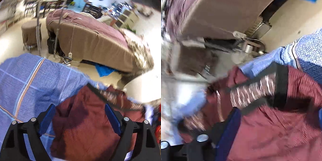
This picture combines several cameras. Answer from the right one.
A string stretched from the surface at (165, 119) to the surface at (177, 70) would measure 6 feet.
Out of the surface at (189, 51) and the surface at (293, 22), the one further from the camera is the surface at (189, 51).
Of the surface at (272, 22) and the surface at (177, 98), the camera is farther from the surface at (177, 98).
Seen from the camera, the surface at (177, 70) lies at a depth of 5 feet.
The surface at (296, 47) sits 1 foot from the camera.
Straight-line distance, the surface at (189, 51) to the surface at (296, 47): 5 feet.
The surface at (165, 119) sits 8 feet from the camera.
